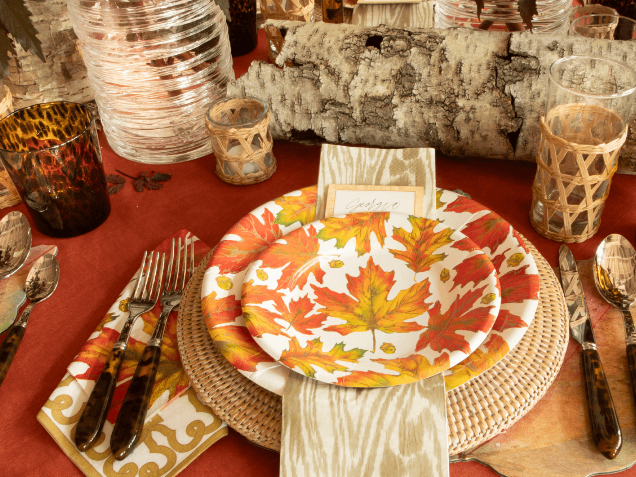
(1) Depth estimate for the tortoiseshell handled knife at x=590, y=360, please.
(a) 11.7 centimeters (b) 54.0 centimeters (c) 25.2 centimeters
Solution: (b)
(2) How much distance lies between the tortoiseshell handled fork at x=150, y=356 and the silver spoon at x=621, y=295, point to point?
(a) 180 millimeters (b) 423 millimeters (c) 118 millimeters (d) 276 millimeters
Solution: (b)
